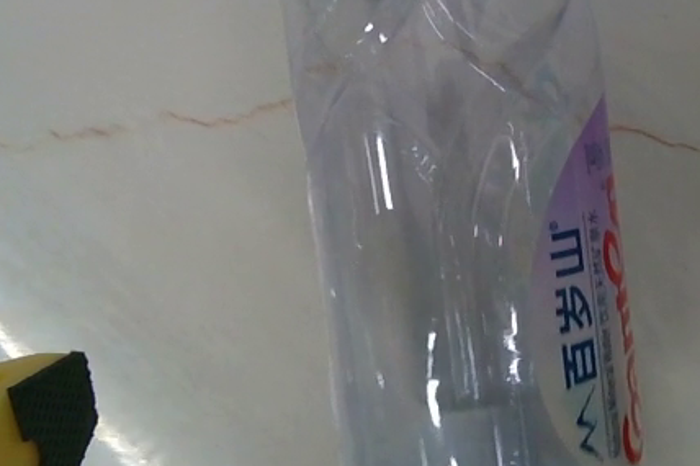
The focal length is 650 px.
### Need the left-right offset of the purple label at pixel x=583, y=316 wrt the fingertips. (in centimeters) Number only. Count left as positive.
-2.7

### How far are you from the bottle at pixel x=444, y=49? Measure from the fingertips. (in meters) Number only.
0.078

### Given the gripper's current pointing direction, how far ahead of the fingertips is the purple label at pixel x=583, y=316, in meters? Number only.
0.007

